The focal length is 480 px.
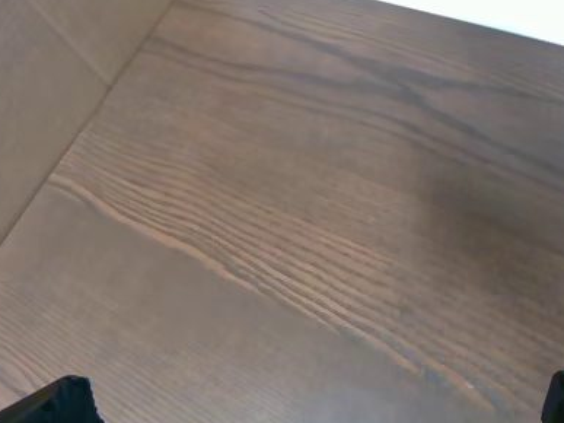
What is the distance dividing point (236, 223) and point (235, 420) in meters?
0.182

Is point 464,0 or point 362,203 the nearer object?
point 362,203

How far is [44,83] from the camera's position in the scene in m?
0.514

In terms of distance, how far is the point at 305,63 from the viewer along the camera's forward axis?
0.531 m

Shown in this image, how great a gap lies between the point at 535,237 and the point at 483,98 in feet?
0.493

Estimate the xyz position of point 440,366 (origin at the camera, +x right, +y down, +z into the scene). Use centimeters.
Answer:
(13.0, 12.7, 37.4)

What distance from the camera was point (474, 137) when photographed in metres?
0.446

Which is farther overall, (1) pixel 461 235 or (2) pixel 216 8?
(2) pixel 216 8

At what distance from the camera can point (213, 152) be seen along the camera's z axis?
51.4cm

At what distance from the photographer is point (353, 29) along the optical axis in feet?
1.751

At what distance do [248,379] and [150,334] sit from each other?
4.20 inches

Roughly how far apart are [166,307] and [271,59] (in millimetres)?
296

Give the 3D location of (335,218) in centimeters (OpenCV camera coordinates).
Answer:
(5.2, 0.6, 44.9)

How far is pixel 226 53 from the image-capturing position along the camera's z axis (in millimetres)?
565

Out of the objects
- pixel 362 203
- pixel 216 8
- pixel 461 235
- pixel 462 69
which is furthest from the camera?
pixel 216 8

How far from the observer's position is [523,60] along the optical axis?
1.528 feet

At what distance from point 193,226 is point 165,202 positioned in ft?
0.150

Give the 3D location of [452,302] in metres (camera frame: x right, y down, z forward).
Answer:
(0.145, 0.077, 0.392)

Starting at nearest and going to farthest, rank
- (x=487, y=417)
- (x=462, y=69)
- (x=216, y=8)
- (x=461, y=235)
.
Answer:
(x=487, y=417) < (x=461, y=235) < (x=462, y=69) < (x=216, y=8)

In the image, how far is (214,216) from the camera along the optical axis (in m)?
0.482

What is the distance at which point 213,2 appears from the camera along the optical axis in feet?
1.984

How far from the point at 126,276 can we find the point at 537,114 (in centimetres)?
43.1

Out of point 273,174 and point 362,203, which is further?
point 273,174
